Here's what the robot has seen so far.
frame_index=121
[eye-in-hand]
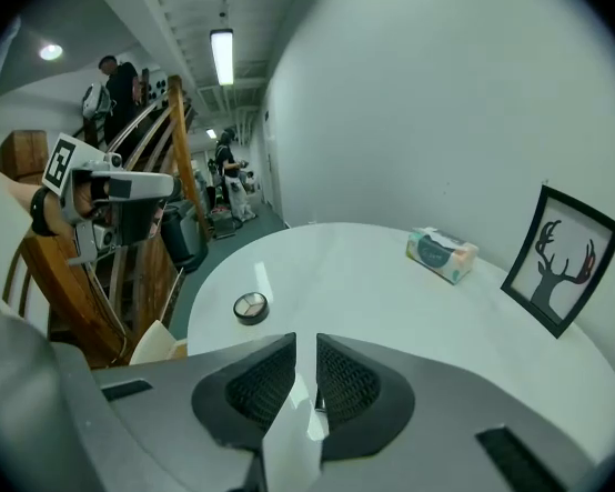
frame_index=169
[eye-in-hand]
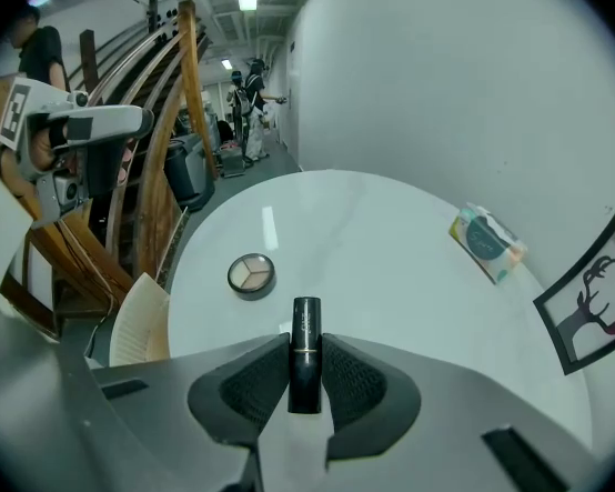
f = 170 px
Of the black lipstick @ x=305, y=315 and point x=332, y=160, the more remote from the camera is point x=332, y=160.
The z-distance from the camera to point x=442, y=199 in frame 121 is 39.3 centimetres.
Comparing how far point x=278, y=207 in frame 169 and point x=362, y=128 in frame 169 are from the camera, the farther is point x=362, y=128 in frame 169.
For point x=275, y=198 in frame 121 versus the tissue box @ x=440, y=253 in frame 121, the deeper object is point x=275, y=198 in frame 121.
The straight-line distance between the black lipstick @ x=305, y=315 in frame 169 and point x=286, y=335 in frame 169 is 1.9 centimetres.
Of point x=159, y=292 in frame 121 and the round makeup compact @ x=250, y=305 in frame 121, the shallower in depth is the round makeup compact @ x=250, y=305 in frame 121.
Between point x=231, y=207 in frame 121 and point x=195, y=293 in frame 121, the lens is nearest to point x=195, y=293 in frame 121.
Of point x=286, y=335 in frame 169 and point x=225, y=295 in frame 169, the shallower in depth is point x=286, y=335 in frame 169.
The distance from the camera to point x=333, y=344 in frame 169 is 9.1 centimetres.
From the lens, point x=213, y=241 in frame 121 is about 227.0 centimetres away.
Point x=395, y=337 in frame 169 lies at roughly 13.5 centimetres from the camera.
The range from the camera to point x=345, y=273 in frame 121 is 29.7 centimetres.
